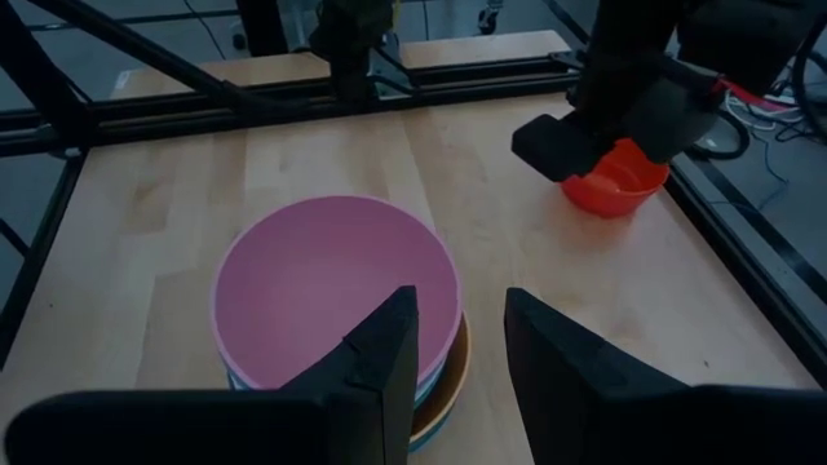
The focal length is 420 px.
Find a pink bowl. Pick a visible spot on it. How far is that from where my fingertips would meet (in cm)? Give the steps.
Where the fingertips would meet: at (459, 306), depth ≈ 10.9 cm
Pink bowl: at (337, 284), depth ≈ 31.7 cm
Forward = object depth - fingertip depth = 31.7 - 10.9 = 20.8 cm
Right of the fingertips ≈ -7.1 cm
Down from the fingertips ≈ 1.9 cm
Total distance = sqrt(forward^2 + right^2 + down^2) = sqrt(20.8^2 + (-7.1)^2 + 1.9^2) = 22.1 cm
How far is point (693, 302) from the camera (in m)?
0.431
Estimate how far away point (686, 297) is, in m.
0.434
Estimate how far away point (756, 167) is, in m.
1.640
